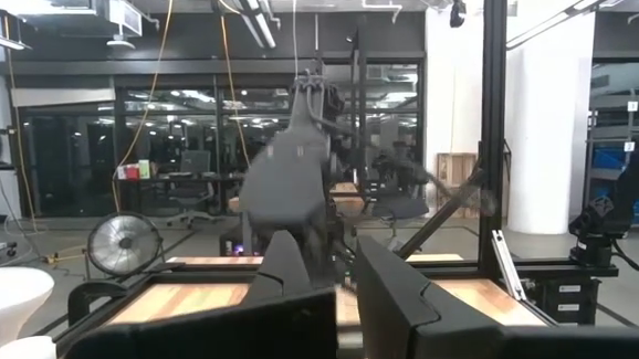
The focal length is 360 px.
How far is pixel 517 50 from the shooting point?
3.585 meters

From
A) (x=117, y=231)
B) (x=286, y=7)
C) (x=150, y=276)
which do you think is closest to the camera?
(x=150, y=276)

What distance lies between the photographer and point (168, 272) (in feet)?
2.616

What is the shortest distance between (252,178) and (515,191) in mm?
4011

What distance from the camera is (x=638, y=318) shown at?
7.345 feet

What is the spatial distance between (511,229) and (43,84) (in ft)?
19.029

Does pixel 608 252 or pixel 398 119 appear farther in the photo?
pixel 398 119

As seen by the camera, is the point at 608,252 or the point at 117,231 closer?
the point at 608,252

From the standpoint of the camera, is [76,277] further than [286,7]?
No

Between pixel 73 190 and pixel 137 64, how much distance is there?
1773mm

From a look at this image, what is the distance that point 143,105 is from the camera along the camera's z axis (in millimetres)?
4538

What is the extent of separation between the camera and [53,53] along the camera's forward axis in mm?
4526

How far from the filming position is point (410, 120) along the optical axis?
474.7cm

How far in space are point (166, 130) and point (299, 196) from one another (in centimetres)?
470.0

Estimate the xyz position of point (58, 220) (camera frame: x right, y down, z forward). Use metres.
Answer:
(-3.241, 0.508, 4.482)

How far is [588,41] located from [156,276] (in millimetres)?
4343

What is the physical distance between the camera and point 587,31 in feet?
11.370

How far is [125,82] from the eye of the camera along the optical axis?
14.902 ft

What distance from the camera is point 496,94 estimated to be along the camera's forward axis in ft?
2.388

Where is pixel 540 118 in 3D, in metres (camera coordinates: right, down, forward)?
(2.228, -0.615, 3.550)

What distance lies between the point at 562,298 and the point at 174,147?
4.465 m

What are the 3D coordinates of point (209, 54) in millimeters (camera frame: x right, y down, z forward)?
(-1368, -1556, 4535)

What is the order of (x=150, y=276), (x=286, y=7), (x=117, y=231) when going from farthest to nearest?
(x=286, y=7)
(x=117, y=231)
(x=150, y=276)
